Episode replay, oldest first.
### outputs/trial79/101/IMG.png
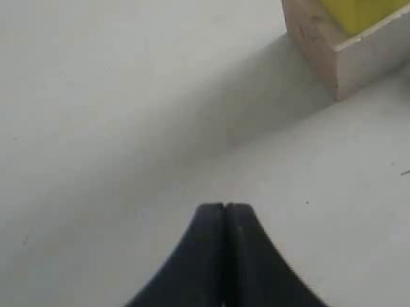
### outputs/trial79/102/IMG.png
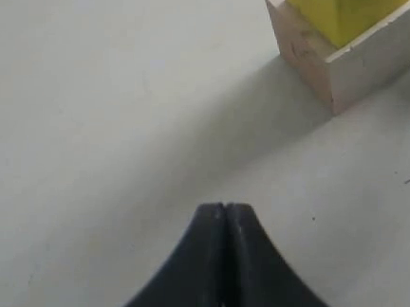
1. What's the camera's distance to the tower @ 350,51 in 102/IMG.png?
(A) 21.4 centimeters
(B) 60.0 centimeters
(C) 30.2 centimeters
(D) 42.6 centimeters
(C)
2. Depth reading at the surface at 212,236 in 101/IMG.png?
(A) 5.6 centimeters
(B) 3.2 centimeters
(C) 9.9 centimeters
(C)
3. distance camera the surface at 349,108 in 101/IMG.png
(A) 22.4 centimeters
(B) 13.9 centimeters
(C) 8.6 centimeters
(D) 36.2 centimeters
(D)
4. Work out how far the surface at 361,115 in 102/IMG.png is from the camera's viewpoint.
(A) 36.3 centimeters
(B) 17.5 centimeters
(A)
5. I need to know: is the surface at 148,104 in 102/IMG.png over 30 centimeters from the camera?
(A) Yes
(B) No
(A)
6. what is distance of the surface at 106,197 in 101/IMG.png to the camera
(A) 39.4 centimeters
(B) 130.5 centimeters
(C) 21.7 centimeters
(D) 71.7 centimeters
(A)
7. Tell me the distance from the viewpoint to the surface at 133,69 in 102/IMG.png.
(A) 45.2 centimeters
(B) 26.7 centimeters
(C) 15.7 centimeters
(A)
